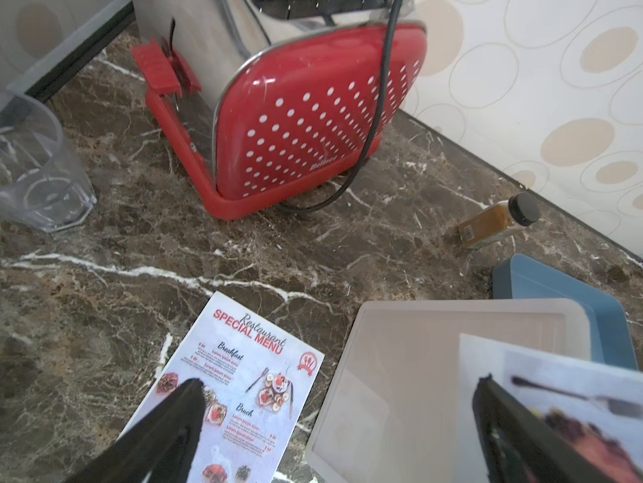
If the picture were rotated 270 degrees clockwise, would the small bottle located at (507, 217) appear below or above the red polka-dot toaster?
Above
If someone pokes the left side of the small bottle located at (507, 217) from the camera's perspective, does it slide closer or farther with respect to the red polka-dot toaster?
Farther
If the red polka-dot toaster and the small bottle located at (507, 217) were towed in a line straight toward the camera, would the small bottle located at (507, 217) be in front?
No
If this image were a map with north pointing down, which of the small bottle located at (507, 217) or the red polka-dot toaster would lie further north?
The small bottle
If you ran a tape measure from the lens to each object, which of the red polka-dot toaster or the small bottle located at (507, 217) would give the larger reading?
The small bottle
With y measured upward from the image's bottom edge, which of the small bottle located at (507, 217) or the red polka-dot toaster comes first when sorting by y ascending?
The small bottle
